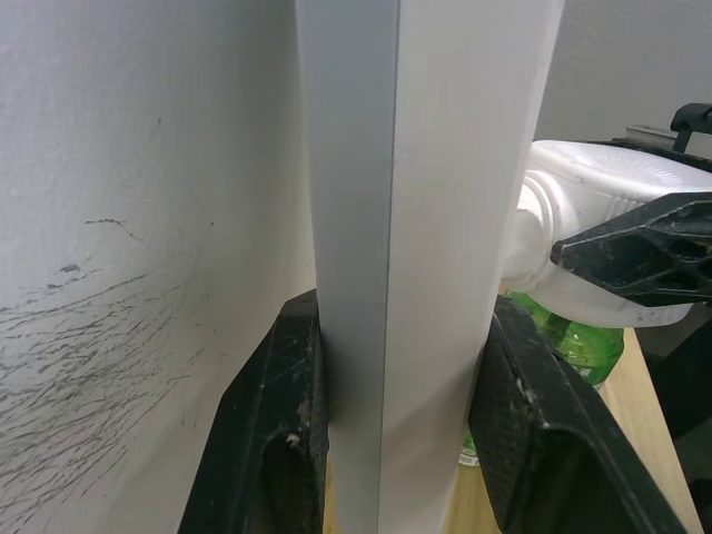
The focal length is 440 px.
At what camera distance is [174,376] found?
115mm

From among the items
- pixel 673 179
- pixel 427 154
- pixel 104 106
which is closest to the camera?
pixel 427 154

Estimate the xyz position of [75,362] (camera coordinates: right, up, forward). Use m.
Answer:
(-0.054, -0.019, 0.084)

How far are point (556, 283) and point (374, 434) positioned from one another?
0.07m

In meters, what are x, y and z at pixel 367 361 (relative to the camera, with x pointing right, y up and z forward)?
(0.002, -0.015, 0.070)

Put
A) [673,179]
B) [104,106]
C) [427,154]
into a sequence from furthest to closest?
[673,179]
[104,106]
[427,154]

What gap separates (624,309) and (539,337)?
0.223 ft

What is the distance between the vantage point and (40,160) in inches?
2.62

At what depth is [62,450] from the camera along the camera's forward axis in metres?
0.09

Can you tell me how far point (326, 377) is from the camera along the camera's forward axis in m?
0.08

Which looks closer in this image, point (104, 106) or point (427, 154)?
point (427, 154)

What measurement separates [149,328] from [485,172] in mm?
83

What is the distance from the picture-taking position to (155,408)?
111 millimetres

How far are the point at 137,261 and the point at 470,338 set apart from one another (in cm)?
6.9

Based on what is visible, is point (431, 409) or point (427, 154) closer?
point (427, 154)

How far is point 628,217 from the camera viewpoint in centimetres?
10.1

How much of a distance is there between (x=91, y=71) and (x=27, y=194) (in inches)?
0.87

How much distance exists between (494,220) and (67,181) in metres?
0.07

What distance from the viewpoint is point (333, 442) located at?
8.7 cm

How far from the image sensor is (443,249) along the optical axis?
60 millimetres

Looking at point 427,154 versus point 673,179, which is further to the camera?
point 673,179

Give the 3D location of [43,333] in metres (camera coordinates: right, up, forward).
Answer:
(-0.054, -0.012, 0.075)

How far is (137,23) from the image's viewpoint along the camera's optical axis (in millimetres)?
76
